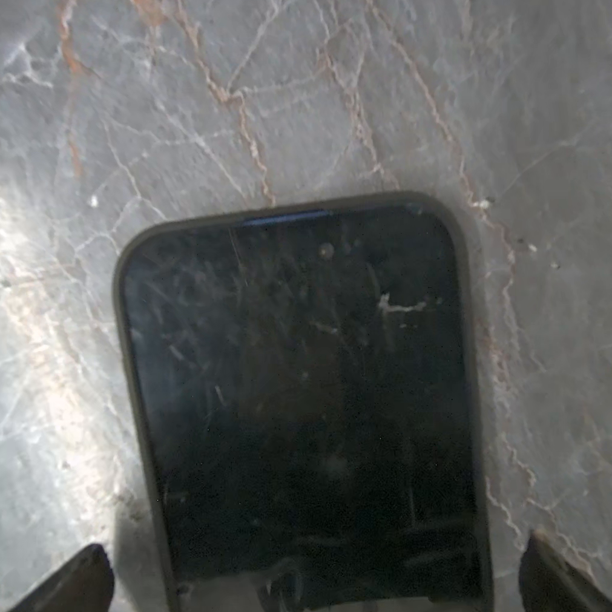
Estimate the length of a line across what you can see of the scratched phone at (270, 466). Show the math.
Real size ≈ 7.4 cm
Opposite edges: (148, 478), (478, 448)
Size in pixels = √((478 − 148)² + (478 − 448)²) = 331 px
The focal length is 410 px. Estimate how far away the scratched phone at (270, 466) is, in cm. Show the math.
Distance = focal length × real size / size in pixels = 410 × 7.4 / 331 = 9.2 cm
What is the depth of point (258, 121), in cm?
9.3
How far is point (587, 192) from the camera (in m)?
0.099
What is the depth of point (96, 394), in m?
0.096
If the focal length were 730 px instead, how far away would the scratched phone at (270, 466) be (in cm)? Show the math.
Distance = focal length × real size / size in pixels = 730 × 7.4 / 331 = 16.3 cm
